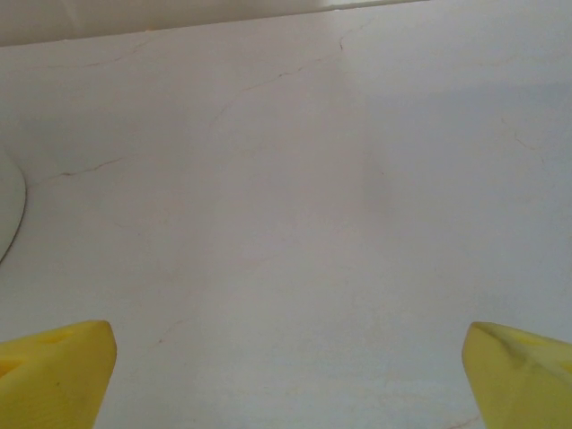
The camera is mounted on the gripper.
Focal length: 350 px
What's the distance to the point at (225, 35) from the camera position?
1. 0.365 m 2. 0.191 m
1. 0.365 m
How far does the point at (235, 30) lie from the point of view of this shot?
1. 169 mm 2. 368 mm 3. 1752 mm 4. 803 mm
2. 368 mm
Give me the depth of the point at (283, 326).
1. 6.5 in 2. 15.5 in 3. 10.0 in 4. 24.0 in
1. 6.5 in
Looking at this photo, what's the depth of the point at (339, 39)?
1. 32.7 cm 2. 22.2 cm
1. 32.7 cm
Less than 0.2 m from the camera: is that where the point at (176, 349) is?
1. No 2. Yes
2. Yes
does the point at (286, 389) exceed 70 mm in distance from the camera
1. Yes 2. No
1. Yes
